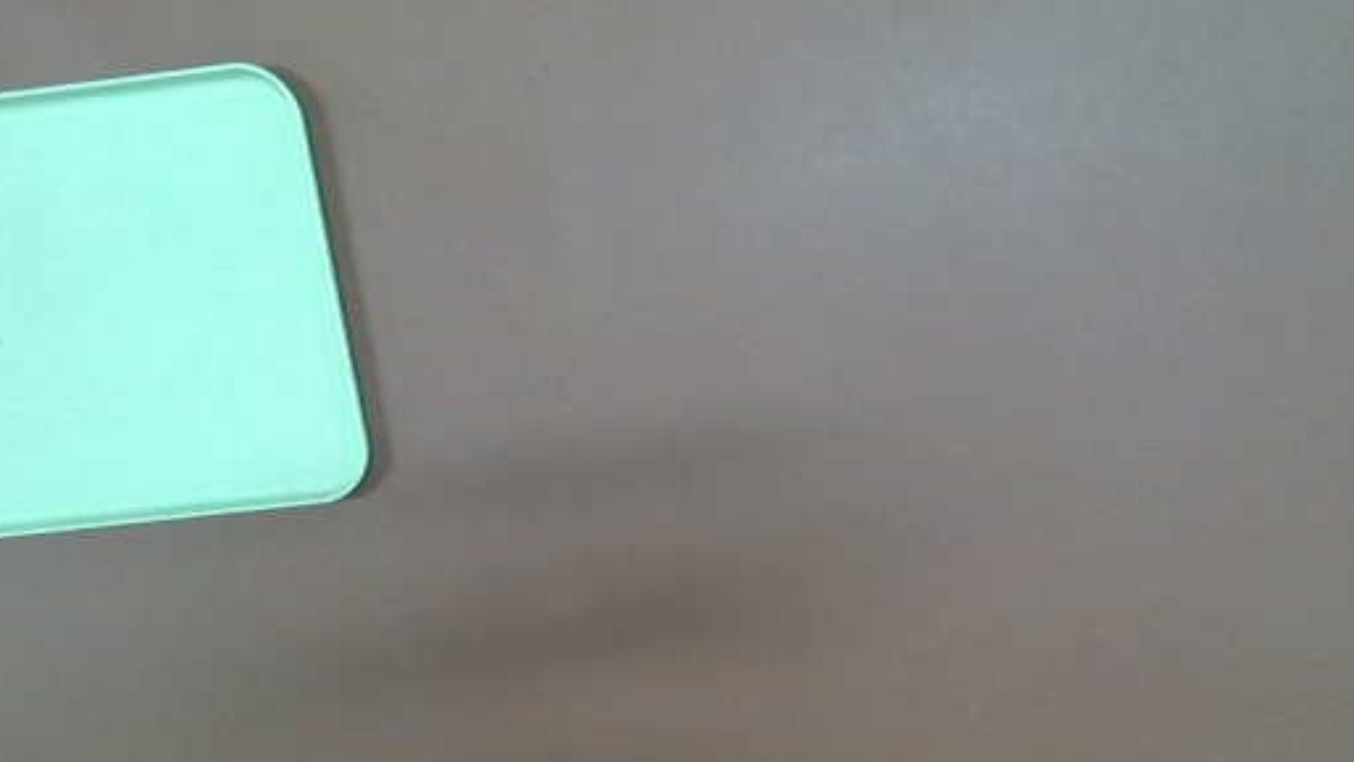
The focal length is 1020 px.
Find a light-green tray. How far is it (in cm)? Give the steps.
Location: (138, 358)
Endpoints: (99, 83), (146, 520)
Size in the image = √((146 − 99)² + (520 − 83)²) = 440 px
Actual size ≈ 26.8 cm
Distance = focal length × actual size ÷ size in the image = 1020 × 26.8 ÷ 440 = 62.1 cm
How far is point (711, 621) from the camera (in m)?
0.667
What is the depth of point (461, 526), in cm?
65.8
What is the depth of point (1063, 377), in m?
0.622
